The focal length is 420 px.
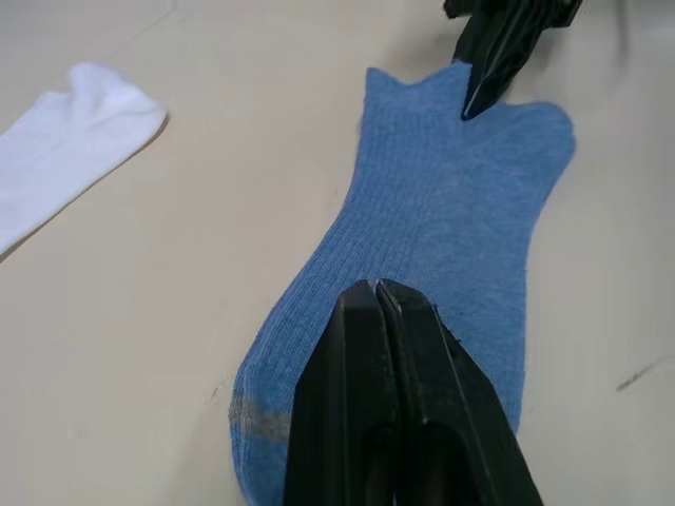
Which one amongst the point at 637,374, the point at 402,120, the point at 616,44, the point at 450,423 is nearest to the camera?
the point at 450,423

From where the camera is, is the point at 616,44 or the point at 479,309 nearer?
the point at 479,309

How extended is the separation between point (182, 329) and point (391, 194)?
93 mm

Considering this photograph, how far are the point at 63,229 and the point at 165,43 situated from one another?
0.20m

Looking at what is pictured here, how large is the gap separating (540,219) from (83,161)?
0.767ft

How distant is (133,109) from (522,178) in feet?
0.75

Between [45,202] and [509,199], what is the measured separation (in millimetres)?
222

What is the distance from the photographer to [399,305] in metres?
0.08

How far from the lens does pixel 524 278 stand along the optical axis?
0.468 ft

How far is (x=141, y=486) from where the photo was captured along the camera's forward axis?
0.403 ft

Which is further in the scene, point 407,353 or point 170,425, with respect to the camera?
point 170,425

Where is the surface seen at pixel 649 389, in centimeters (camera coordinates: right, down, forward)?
(9.4, 4.1, 12.5)

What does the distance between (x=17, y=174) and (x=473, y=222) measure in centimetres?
23.9

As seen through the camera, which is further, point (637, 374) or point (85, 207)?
point (85, 207)

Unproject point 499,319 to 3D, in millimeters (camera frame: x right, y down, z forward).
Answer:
(51, 21, 131)

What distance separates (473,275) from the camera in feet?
0.45

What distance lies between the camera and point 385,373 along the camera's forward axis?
0.06 metres

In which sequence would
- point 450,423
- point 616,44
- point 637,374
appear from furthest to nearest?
point 616,44 > point 637,374 > point 450,423

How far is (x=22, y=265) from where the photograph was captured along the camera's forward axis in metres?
0.19

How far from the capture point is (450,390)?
0.201 feet

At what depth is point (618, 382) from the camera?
0.416ft

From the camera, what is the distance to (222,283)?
0.17 metres

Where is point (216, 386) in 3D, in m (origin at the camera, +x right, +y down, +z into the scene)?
(-0.038, 0.042, 0.134)
